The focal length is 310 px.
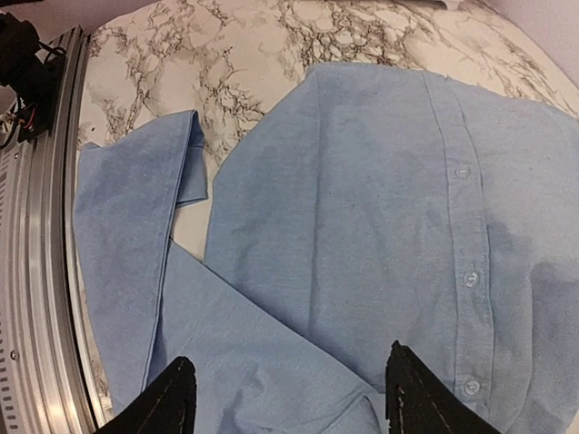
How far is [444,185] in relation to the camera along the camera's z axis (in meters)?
0.237

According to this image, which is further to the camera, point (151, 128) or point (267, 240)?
point (151, 128)

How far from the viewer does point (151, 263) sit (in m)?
0.252

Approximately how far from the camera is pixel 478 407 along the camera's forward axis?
17.1 cm

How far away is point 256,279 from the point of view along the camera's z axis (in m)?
0.243

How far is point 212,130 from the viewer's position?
1.005ft

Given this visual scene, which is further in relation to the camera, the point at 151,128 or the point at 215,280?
the point at 151,128

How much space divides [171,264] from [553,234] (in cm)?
30.0

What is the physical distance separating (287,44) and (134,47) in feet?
0.793

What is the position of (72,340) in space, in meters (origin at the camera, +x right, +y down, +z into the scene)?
(-0.205, 0.117, 0.231)

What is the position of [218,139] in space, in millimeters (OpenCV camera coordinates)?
(-70, -77, 300)

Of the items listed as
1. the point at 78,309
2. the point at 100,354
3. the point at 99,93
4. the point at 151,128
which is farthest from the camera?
the point at 99,93

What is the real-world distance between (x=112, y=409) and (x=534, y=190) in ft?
1.285

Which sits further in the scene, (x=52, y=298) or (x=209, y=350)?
(x=52, y=298)

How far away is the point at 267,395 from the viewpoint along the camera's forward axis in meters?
0.196

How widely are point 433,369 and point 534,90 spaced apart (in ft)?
1.245

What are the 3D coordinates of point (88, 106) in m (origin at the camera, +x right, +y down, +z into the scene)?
(-0.271, -0.150, 0.346)

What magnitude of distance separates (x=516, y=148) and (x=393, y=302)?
183 millimetres

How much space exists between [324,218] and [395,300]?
8.8 centimetres

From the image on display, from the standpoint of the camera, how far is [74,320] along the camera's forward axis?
0.236 metres

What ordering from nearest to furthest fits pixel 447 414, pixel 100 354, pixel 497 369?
pixel 447 414
pixel 497 369
pixel 100 354

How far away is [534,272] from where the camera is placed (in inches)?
6.43

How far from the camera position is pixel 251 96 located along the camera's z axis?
12.68 inches
